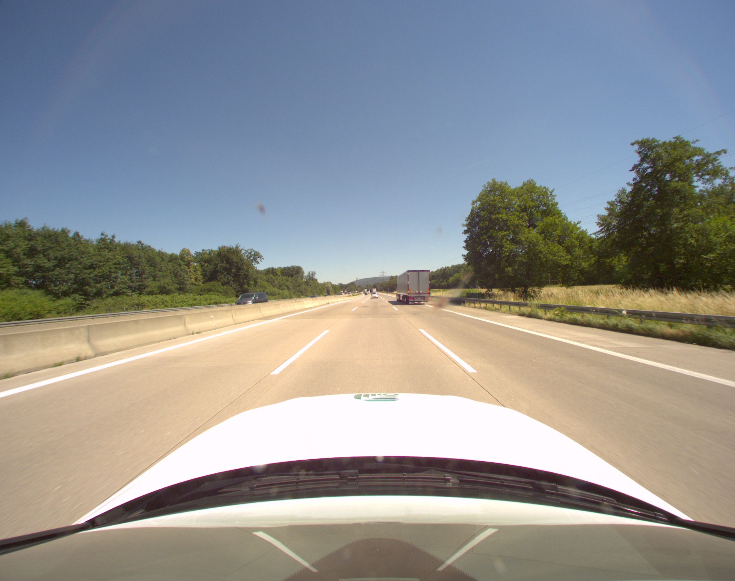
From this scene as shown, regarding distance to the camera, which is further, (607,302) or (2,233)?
(2,233)

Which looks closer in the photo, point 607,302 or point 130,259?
point 607,302

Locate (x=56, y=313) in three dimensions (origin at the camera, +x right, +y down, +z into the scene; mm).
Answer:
(-30006, 2357, 26136)

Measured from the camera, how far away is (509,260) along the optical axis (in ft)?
110

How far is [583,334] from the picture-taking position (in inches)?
362

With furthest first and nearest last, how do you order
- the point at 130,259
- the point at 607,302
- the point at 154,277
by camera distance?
the point at 154,277, the point at 130,259, the point at 607,302

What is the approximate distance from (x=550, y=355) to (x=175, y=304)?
4743 cm

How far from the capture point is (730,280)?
2058 cm

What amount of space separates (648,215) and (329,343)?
29215mm

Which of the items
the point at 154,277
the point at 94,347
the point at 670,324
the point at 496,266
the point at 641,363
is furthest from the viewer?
the point at 154,277

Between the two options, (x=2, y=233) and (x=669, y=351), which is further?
(x=2, y=233)

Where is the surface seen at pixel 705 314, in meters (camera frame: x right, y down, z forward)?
(9.30, 0.70, 7.69)

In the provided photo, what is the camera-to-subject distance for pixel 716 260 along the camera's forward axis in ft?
66.6

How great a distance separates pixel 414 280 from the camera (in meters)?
30.6

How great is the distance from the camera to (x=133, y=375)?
17.5 ft

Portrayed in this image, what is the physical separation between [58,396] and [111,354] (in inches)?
143

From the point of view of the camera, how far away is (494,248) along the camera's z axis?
92.6 feet

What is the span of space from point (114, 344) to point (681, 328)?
15966 mm

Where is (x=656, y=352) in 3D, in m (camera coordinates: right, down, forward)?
(6.68, 1.47, 6.46)

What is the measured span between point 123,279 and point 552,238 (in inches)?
2861

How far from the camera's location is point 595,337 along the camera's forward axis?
8585 millimetres

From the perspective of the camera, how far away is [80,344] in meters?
6.79

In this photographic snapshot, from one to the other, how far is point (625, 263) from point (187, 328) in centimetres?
3759
